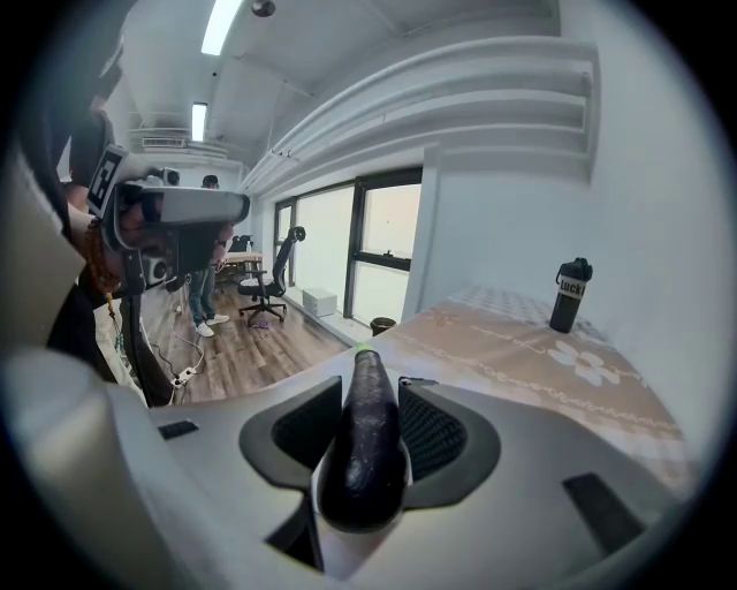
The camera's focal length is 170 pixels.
### the camera and the spot at pixel (x=412, y=345) more than 2 ft apart?
A) No
B) Yes
A

### what is distance of the spot at pixel (x=320, y=349) to the camera
A) 3 ft
B) 2 ft
C) 5 ft
D) 1 ft
C

### How much distance separates the camera from the spot at pixel (x=271, y=224)?
A) 7 ft
B) 11 ft
B

### Could you estimate how far the spot at pixel (x=309, y=280) is from the camera?
A) 2 ft
B) 4 ft
C) 19 ft
D) 9 ft
D

### Next: the spot at pixel (x=423, y=303) or the spot at pixel (x=491, y=391), which is closer to the camera?
A) the spot at pixel (x=491, y=391)
B) the spot at pixel (x=423, y=303)
A

### Tell me the distance from the viewpoint to the spot at pixel (x=323, y=161).
A) 6 ft
B) 12 ft
C) 3 ft
D) 23 ft
A

